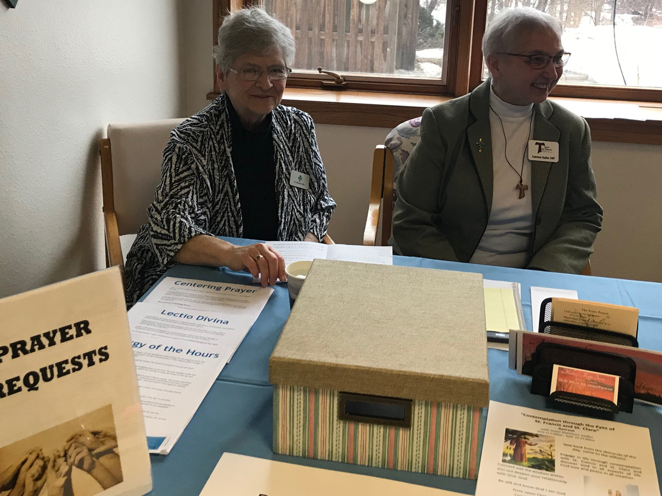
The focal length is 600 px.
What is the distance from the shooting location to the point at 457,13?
9.13 ft

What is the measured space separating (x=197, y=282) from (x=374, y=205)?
3.27 ft

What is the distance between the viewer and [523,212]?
201 cm

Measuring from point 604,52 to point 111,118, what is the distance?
88.2 inches

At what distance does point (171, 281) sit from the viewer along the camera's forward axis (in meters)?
1.34

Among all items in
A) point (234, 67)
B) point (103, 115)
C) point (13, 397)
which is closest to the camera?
point (13, 397)

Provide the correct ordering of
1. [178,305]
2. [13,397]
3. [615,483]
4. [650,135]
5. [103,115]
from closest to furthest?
[13,397]
[615,483]
[178,305]
[103,115]
[650,135]

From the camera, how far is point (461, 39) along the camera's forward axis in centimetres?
280

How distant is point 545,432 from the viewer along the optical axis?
2.88 ft

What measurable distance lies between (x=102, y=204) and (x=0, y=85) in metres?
0.68

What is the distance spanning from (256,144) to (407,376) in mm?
1275

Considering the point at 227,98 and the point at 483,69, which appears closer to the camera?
the point at 227,98

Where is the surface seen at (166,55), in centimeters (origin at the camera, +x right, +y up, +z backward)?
(-73, 85, -265)

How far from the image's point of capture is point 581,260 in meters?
1.88

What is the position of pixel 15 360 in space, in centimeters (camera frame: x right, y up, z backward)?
(-33, -12, -62)

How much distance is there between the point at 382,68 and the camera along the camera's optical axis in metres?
2.99

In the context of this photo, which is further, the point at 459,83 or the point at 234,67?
the point at 459,83

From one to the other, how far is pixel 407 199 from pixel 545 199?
0.45 m

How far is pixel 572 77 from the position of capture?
2.90 meters

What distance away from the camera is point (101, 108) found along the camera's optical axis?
216 centimetres

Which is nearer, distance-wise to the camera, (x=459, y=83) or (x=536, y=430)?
(x=536, y=430)

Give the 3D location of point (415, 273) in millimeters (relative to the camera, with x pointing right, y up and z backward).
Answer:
(142, -43, -1013)

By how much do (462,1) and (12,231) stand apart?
212 centimetres
